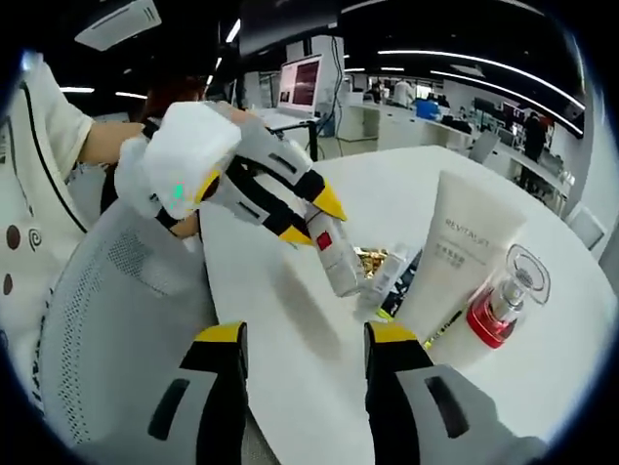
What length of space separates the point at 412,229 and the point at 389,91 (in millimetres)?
5023

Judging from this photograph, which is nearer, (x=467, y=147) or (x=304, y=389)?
(x=304, y=389)

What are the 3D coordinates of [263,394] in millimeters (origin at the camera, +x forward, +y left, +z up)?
(158, 46, -163)

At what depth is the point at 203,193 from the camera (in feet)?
0.39

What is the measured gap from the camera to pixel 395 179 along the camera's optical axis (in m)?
0.53

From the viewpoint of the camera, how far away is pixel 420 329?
0.14 m

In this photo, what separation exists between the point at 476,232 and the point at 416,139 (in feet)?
8.62

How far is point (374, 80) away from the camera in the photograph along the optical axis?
3.97 meters

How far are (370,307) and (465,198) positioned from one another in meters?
0.18

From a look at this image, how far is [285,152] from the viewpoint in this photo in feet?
0.52

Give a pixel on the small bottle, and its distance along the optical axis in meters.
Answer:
(337,254), 0.180 meters

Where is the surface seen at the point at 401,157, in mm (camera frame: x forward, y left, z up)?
(680, -343, 277)

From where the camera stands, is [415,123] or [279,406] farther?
[415,123]

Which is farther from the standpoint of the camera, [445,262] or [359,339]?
[359,339]

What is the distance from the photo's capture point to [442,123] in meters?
1.87

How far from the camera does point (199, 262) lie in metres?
0.31

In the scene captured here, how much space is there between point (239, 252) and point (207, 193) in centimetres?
21.3

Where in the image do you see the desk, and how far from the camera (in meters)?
(290,320), 0.229 meters

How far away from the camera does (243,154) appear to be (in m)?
0.15
